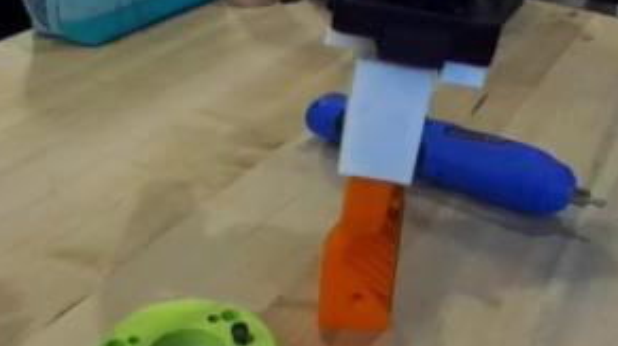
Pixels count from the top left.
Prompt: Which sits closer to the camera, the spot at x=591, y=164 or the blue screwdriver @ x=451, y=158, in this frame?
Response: I'd say the blue screwdriver @ x=451, y=158.

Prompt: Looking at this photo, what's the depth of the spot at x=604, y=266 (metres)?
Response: Around 0.480 metres.

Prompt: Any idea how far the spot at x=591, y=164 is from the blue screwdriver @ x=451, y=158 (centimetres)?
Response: My estimate is 16.7 centimetres.

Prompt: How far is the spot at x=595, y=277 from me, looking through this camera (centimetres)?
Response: That's 47.0 centimetres.

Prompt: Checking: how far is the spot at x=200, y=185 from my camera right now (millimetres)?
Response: 541 millimetres from the camera.

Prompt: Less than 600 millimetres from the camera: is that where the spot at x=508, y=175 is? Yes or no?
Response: yes

